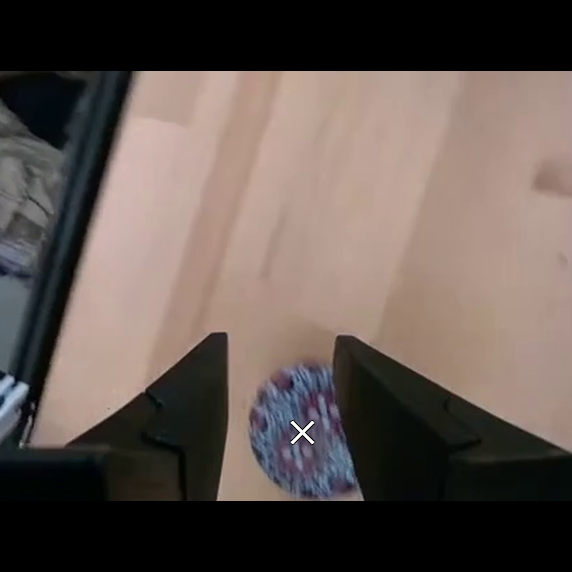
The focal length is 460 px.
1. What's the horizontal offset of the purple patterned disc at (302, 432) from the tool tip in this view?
0.016 metres right
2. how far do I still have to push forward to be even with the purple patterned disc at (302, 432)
approximately 0.071 metres
